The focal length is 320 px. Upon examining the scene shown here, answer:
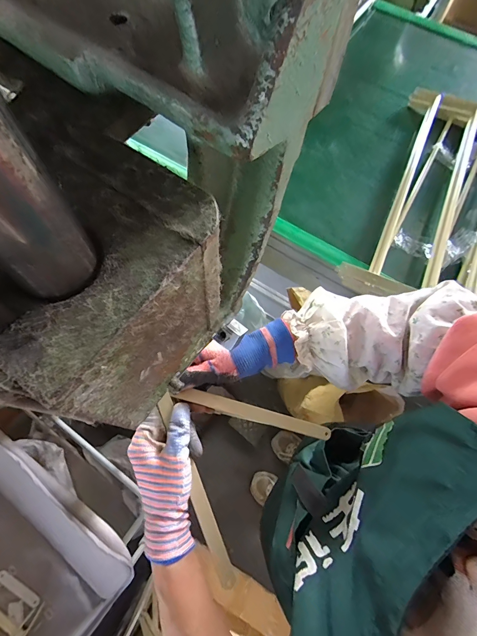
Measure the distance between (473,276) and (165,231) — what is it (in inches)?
36.12

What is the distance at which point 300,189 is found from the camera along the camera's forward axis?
2.885 ft

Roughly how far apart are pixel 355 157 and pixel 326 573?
1.077 metres

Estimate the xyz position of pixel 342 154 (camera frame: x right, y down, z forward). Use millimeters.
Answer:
(331, -521, 1010)

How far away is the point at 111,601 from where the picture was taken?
0.560m

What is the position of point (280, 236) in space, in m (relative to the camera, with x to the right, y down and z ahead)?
(0.103, -0.200, 0.781)

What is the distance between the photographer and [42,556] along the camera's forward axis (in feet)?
1.986

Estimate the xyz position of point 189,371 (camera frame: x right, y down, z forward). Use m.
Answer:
(-0.055, 0.060, 0.359)

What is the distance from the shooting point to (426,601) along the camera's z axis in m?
0.210

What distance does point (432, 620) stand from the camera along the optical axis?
0.202 metres

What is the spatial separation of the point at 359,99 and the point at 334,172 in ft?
1.780

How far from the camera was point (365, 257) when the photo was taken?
78.7cm

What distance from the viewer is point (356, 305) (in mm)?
381

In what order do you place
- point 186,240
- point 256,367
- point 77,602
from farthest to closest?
point 77,602
point 256,367
point 186,240

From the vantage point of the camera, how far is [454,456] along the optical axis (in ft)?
0.787

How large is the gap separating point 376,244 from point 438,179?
440 millimetres

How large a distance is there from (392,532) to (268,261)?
80.5cm

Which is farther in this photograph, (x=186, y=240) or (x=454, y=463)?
(x=454, y=463)

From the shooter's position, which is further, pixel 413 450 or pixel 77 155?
pixel 413 450

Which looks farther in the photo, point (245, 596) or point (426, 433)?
point (245, 596)

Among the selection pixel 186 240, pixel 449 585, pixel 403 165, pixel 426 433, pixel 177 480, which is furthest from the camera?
pixel 403 165

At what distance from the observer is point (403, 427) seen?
0.308m

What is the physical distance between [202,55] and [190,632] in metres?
0.432
